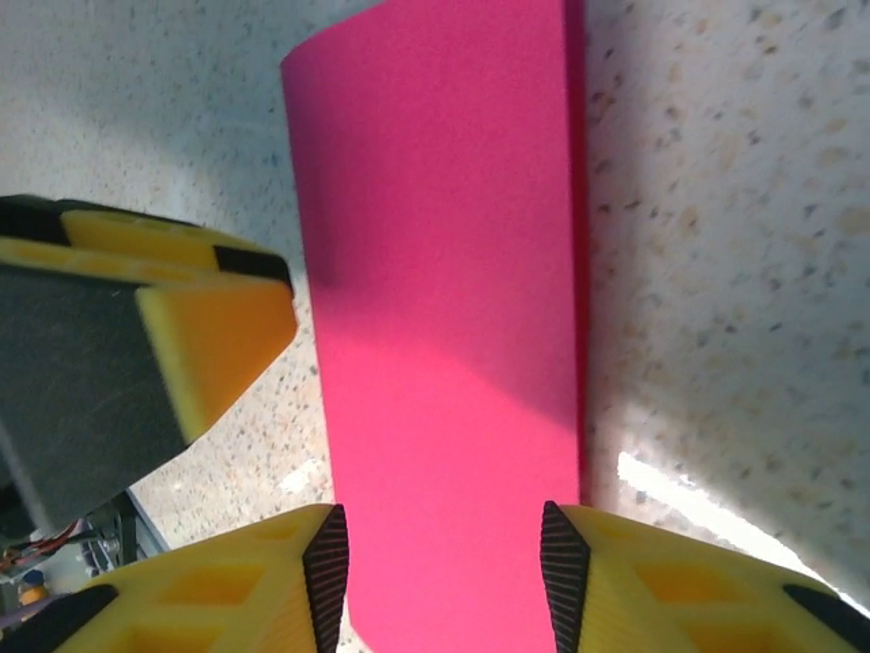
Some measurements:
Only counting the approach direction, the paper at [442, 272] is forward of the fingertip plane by 5.2cm.
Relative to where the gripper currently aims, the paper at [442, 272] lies 0.0cm to the left and 2.9cm up.
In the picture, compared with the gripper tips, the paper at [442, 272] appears higher.
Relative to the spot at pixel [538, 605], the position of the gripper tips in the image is higher.
